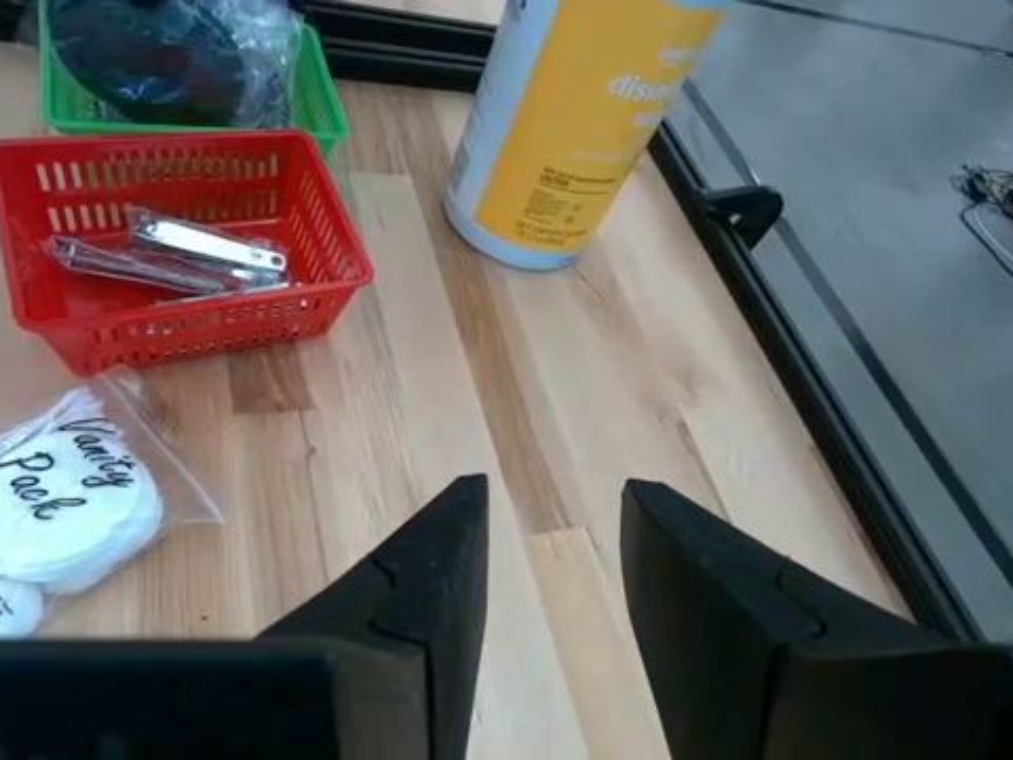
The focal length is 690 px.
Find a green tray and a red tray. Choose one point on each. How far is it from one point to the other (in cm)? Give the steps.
Green tray: at (70, 106), depth ~ 36.0 cm
Red tray: at (233, 180), depth ~ 38.4 cm
Offset across the image ~ 8.5 cm
Depth offset = 38.4 - 36.0 = 2.4 cm
Straight-line distance = sqrt(offset across the image**2 + depth offset**2) = sqrt(8.5**2 + 2.4**2) = 8.8 cm
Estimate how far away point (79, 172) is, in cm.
34.1
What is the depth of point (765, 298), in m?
0.50
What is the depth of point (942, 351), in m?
2.18
